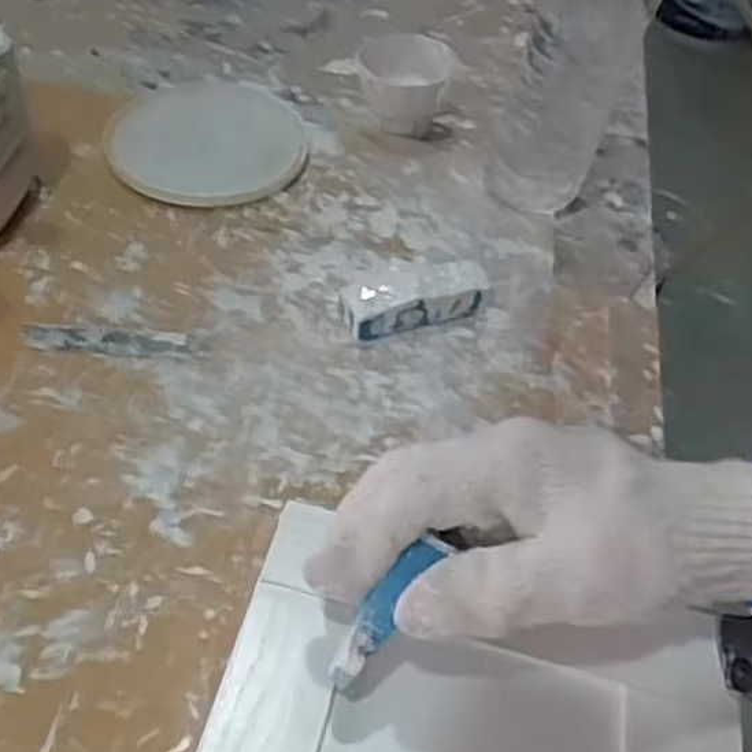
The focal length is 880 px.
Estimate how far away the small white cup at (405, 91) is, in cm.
58.7
